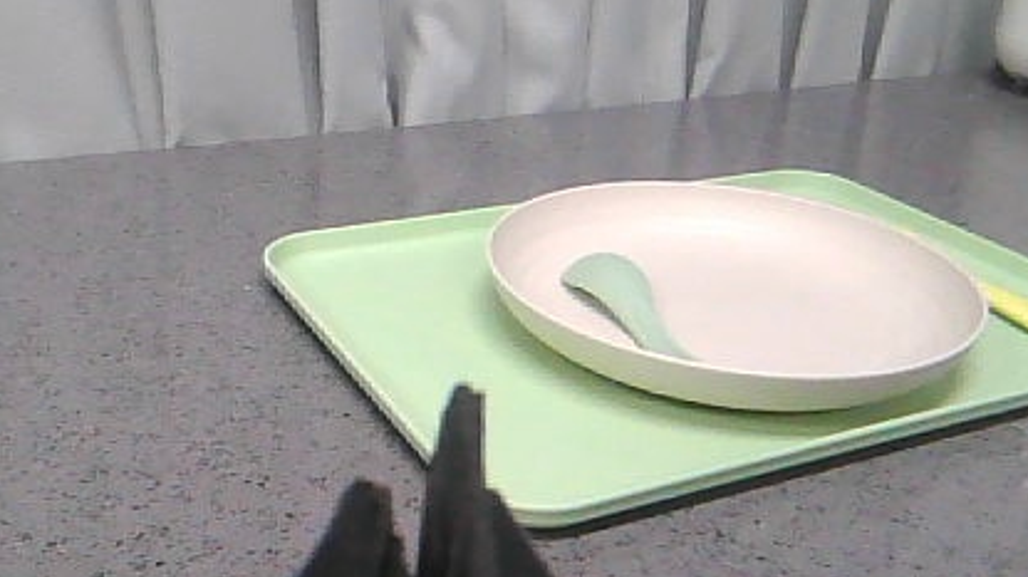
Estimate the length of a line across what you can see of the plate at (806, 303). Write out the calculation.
True size ~ 21.1 cm
Edge pixels: (488, 259), (976, 334)
Size in the image = sqrt((976 - 488)**2 + (334 - 259)**2) = 494 px
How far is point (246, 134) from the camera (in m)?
0.813
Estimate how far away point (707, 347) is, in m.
0.537
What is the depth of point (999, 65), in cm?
105.9
